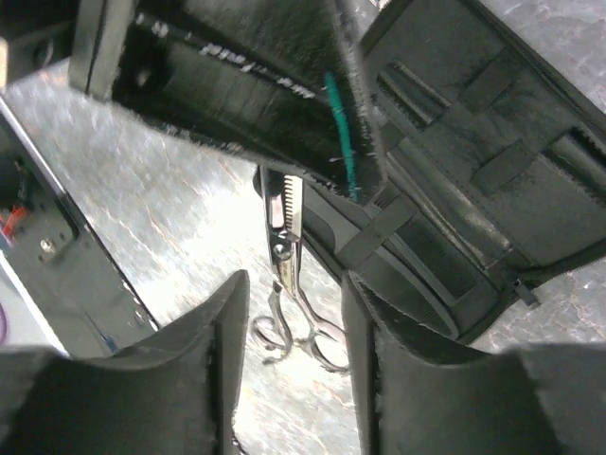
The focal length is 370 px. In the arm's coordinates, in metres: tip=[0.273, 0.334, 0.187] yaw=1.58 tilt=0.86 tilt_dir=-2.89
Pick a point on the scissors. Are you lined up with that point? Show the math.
Scissors: at (280, 190)
Where the gripper would land if it went straight down: (296, 280)
Error right in the image ≈ -0.001 m
Error up in the image ≈ 0.035 m
Image right, in the arm's axes = (cos(yaw), sin(yaw)) = (cos(1.58), sin(1.58)) = (-0.009, 1.000)
Image up, in the arm's axes = (-sin(yaw), cos(yaw)) = (-1.000, -0.009)
Move = error right * image right + error up * image up = -0.001 * (-0.009, 1.000) + 0.035 * (-1.000, -0.009) = (-0.035, -0.001) m
Target = tip + move = (0.273, 0.334) + (-0.035, -0.001) = (0.238, 0.333) m
Distance to move = sqrt((-0.035)^2 + (-0.001)^2) = 0.035 m
Lined up (within 0.02 m)? 0.035 >= 0.02, so no
